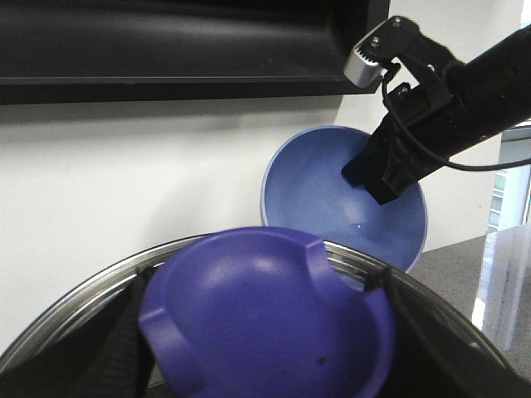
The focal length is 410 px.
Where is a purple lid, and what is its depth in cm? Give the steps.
Pixel: (250, 314)
Endpoints: (140, 312), (391, 312)
Apparent size = 391 - 140 = 251 px
Physical size ~ 5.8 cm
Depth = focal length * physical size / apparent size = 410 * 5.8 / 251 = 9.5 cm
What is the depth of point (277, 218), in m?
0.36
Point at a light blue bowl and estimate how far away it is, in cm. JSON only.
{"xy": [307, 194], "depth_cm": 38.4}
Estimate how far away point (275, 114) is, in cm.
53.3
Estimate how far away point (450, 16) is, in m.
0.63
